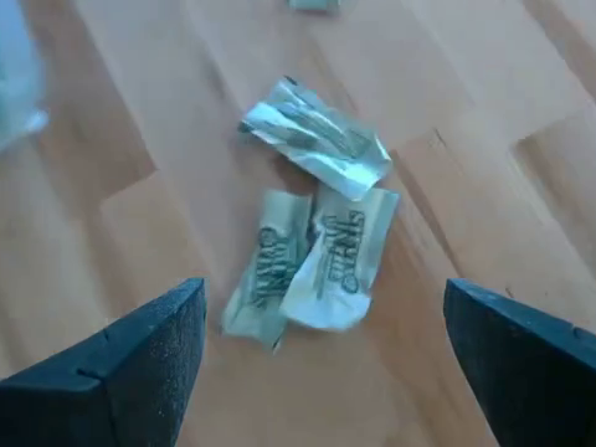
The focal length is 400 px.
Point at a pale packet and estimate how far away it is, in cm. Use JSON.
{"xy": [255, 320], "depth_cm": 16.1}
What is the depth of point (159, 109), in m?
0.181
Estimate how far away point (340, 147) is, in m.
0.172
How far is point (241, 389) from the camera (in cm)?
15.8
